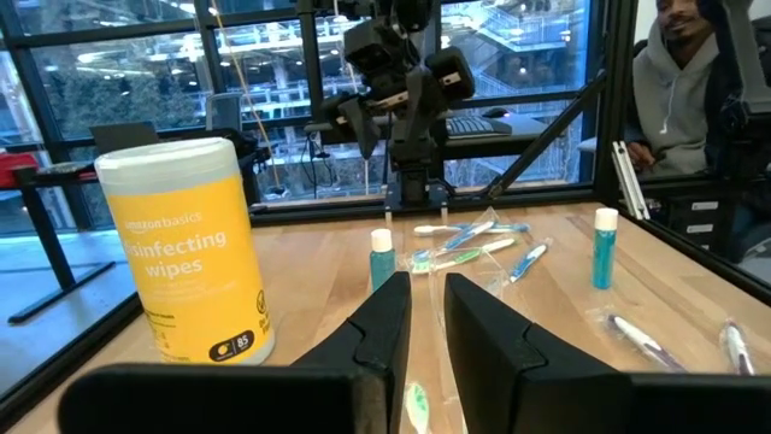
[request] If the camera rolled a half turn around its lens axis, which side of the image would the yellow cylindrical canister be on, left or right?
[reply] right
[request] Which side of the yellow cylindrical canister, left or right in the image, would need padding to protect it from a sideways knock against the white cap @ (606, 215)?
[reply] right
